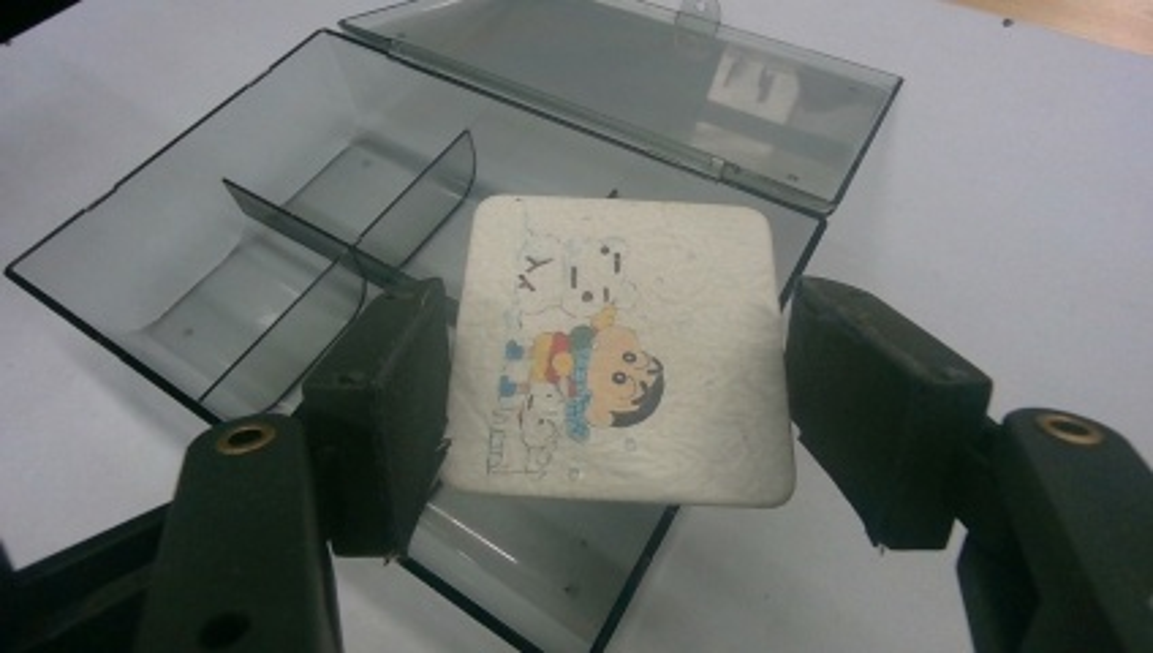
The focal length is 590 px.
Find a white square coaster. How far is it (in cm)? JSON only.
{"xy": [618, 401], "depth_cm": 8.7}
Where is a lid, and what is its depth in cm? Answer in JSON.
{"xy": [730, 102], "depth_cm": 23.8}
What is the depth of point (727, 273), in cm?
9.5
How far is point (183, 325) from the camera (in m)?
0.195
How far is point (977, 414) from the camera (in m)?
0.067
